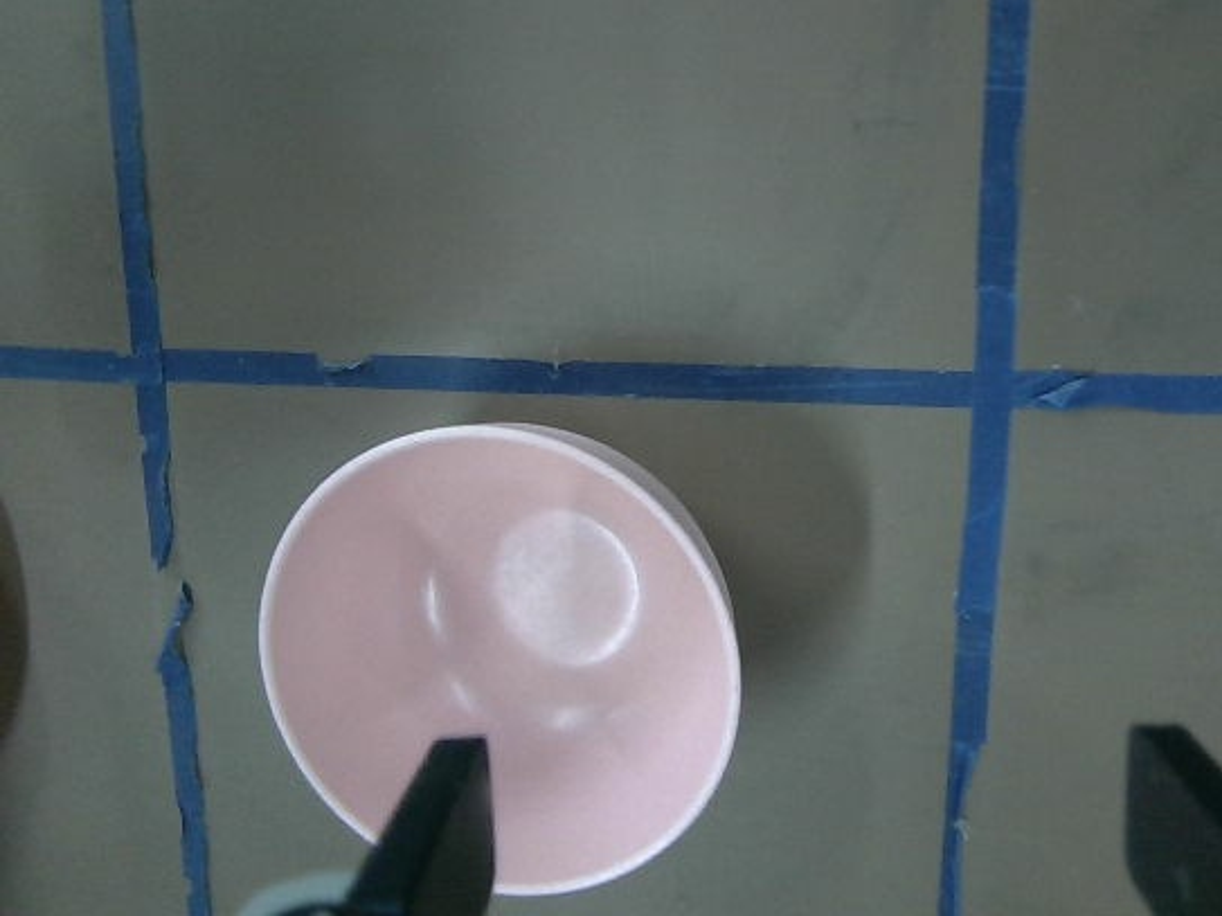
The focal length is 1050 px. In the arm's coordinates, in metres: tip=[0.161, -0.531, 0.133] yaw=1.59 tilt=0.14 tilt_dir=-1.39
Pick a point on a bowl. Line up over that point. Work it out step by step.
Bowl: pixel (500, 658)
Spot straight below the gripper: (836, 532)
Offset right in the picture ~ -0.095 m
Offset up in the picture ~ -0.036 m
Picture right, in the arm's axes = (cos(yaw), sin(yaw)) = (cos(1.59), sin(1.59)) = (-0.019, 1.000)
Picture up, in the arm's axes = (-sin(yaw), cos(yaw)) = (-1.000, -0.019)
Move = offset right * picture right + offset up * picture up = -0.095 * (-0.019, 1.000) + (-0.036) * (-1.000, -0.019) = (0.038, -0.094) m
Target = tip + move = (0.161, -0.531) + (0.038, -0.094) = (0.199, -0.625) m
Length of the move = sqrt(0.038**2 + (-0.094)**2) = 0.101 m
Lined up already (within 0.02 m)? 0.101 >= 0.02, so no
